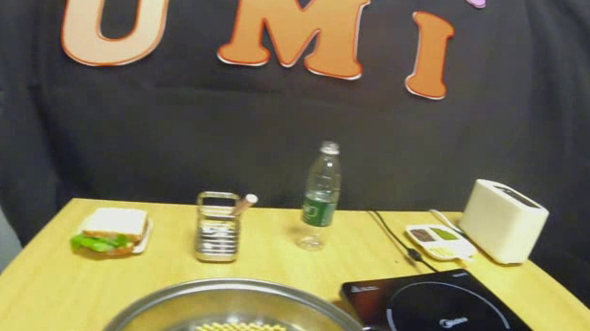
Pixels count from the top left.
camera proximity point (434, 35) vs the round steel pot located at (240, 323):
the round steel pot located at (240, 323)
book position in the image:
not in frame
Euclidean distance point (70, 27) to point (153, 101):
0.324 meters
